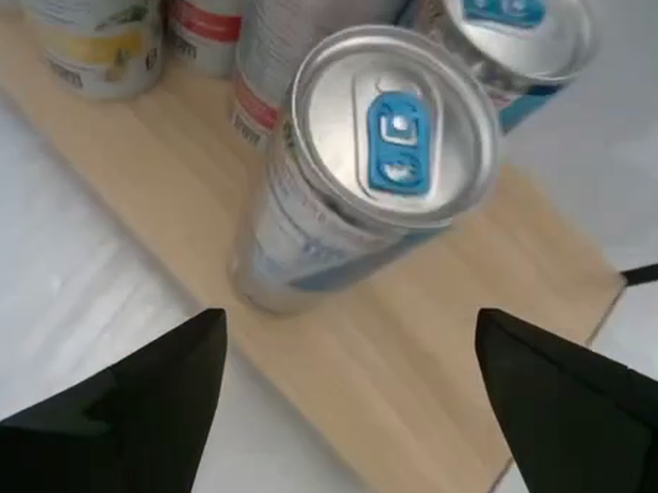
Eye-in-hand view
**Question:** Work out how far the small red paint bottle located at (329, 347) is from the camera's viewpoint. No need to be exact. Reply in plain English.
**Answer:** I don't see a small red paint bottle.

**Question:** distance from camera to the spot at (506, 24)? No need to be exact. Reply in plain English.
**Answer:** 13cm from the camera.

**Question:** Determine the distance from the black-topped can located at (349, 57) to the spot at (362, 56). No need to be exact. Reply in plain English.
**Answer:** The camera can't see the black-topped can from here.

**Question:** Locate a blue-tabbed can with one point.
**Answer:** (387, 140)

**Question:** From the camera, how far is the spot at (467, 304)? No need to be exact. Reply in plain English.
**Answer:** Roughly 26cm from the viewpoint.

